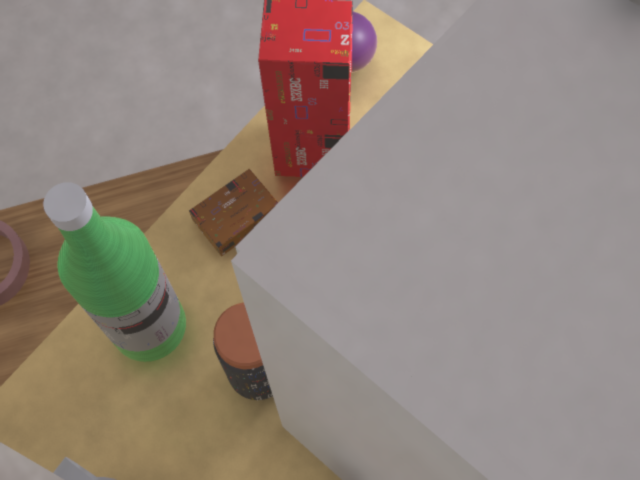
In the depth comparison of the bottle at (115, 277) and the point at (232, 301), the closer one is the bottle at (115, 277).
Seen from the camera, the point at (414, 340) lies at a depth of 17.2 inches.
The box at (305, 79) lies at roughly 31.2 inches from the camera.
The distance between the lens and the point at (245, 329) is 30.5 inches.
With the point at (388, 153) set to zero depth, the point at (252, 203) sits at 18.1 inches.
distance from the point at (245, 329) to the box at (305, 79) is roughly 8.7 inches
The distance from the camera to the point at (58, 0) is 80.5 inches.
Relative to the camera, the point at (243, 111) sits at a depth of 76.0 inches.
